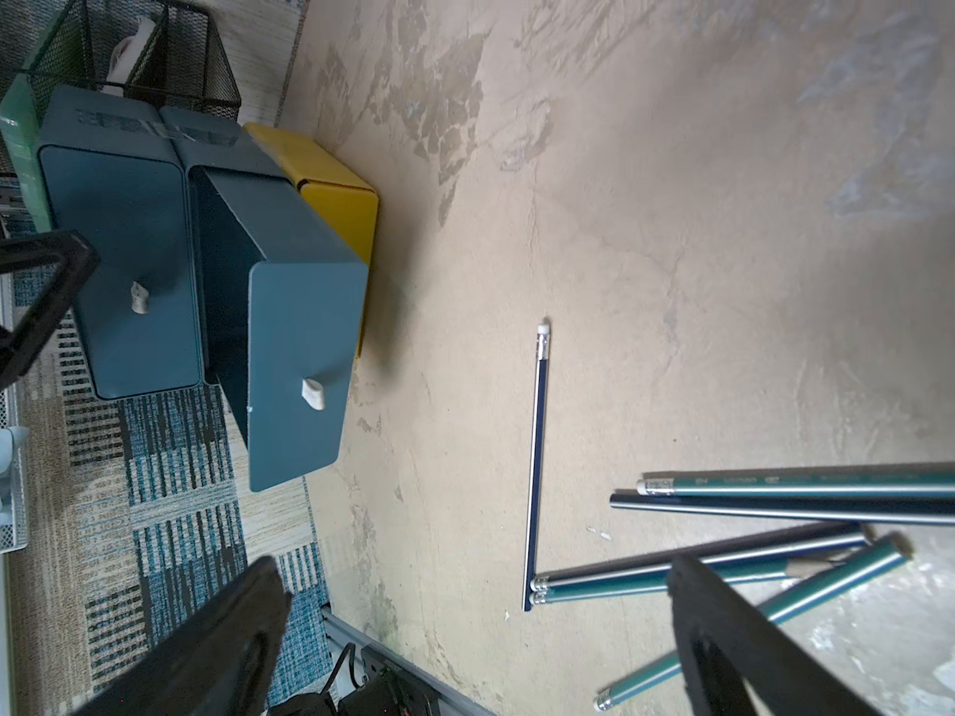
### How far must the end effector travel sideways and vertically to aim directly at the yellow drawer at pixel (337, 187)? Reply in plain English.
Needs 125 mm to the left and 52 mm up to point at the yellow drawer at pixel (337, 187).

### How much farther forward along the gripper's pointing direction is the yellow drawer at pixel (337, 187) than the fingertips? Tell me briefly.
315 mm along the approach axis.

